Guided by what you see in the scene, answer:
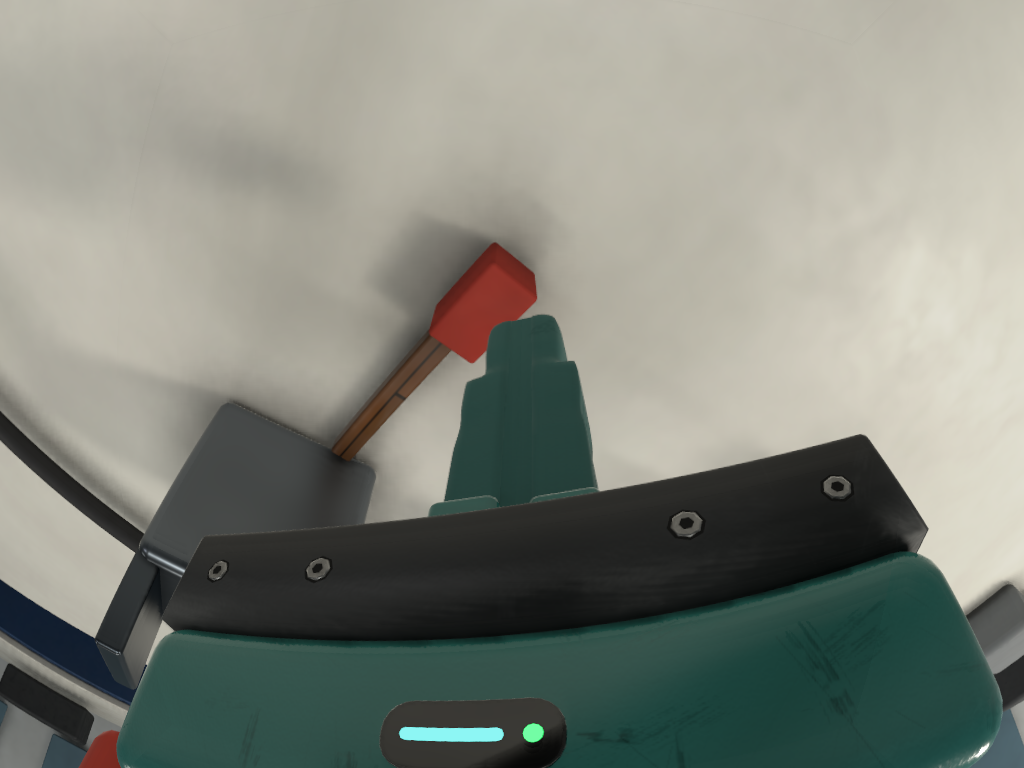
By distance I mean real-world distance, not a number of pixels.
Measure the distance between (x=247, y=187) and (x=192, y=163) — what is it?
0.112 ft

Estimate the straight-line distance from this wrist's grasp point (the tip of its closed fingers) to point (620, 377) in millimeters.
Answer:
131

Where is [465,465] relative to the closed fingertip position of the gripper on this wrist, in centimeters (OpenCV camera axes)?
(-1.4, 2.7, -5.6)

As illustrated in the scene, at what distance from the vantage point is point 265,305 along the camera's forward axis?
243mm

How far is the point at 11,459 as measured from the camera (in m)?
0.326

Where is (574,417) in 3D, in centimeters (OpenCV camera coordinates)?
(1.3, 0.7, 10.1)

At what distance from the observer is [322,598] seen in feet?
0.198

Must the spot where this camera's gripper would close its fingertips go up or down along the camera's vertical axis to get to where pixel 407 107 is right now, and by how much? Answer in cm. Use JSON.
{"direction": "up", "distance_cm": 10.6}

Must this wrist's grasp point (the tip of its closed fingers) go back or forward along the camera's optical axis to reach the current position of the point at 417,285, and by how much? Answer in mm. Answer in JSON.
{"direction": "forward", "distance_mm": 86}

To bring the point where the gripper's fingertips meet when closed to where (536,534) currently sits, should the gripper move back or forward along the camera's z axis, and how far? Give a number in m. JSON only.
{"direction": "back", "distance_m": 0.090}

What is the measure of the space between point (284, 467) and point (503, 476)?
0.218 metres

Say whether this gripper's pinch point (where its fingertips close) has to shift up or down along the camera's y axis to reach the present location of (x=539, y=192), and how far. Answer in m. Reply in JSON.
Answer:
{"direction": "up", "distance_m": 0.074}

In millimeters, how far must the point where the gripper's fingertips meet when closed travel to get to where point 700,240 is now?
125

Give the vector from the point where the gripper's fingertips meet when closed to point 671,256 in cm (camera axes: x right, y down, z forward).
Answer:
(7.2, -5.0, 7.7)

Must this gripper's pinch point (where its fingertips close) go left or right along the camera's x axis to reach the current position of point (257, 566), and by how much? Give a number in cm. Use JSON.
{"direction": "left", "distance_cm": 4.5}

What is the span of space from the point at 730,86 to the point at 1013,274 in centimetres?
26.2

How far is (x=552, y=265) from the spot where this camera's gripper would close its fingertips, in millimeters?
93

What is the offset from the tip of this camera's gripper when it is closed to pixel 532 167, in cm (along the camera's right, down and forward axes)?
(0.4, -8.3, 5.3)

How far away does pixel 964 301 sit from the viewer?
0.771 feet

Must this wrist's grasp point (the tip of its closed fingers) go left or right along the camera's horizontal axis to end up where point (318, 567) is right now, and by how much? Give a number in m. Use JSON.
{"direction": "left", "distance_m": 0.033}
